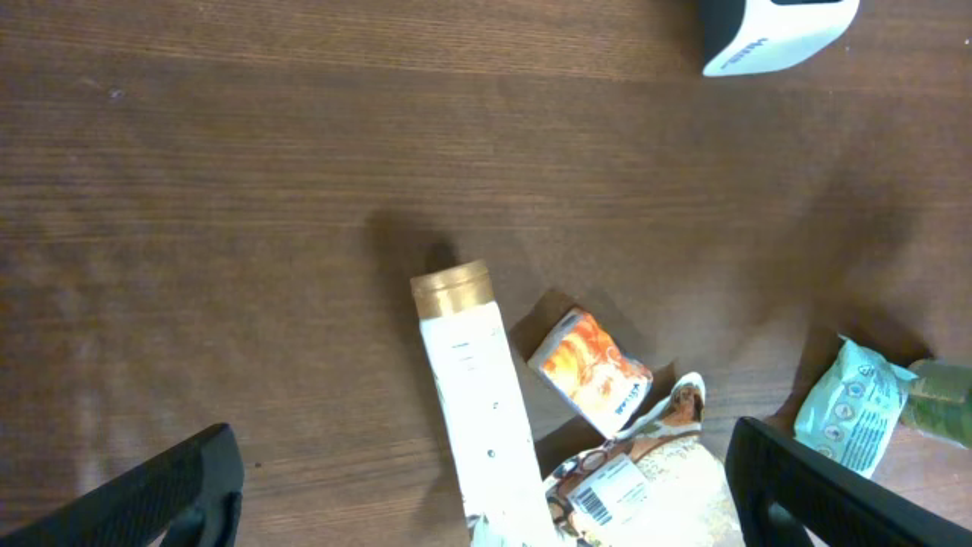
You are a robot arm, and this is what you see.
[request] If the robot was trying to centre the white scanner, did its aim overshoot to the right?
[reply] no
[request] If the white scanner is tapped gently on its left side as the camera sees it, so it shifts a bit, are the gold cap at 453,289 and the white scanner closer together or further apart afterwards?
[reply] further apart
[request] Coming at the barcode from the side nearest the gripper: is that from the right or left in the image?
[reply] left
[request] Does a band rising from the image's bottom edge touch the gold cap at 453,289 before it touches the packet at 599,379?
[reply] no
[request] If this image were projected onto a thin screen and watched from behind the screen, would the packet at 599,379 appear to the left or right of the gold cap at 453,289?
[reply] left
